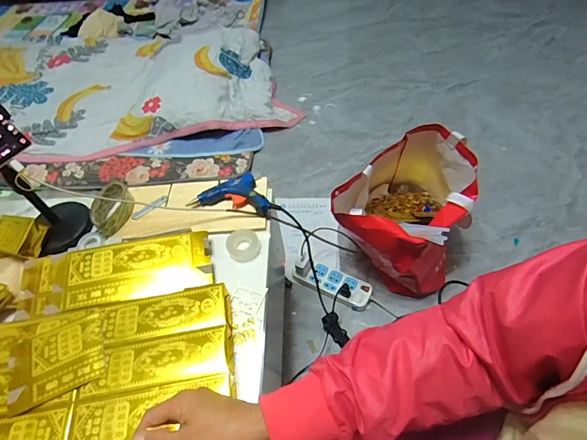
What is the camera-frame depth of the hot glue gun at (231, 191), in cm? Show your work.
Opposite edges: (188, 203), (267, 214)
Actual size across the view: about 14.4 cm
Size in pixels = sqrt((267 - 188)^2 + (214 - 203)^2) = 80 px
Focal length: about 370 px
Depth = focal length * actual size / size in pixels = 370 * 14.4 / 80 = 66.6 cm
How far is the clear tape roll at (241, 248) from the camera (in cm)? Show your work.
Opposite edges: (225, 246), (261, 246)
Actual size across the view: about 5.9 cm
Size in pixels = 261 - 225 = 36 px
Depth = focal length * actual size / size in pixels = 370 * 5.9 / 36 = 60.6 cm
